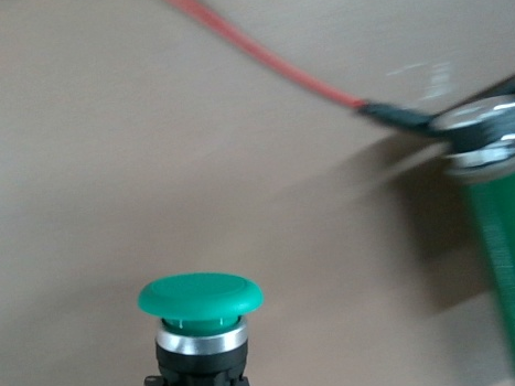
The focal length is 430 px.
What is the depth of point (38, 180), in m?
0.223
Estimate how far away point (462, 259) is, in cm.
25.8
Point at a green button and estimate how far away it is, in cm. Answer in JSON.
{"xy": [199, 298], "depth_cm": 12.9}
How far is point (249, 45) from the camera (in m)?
0.210
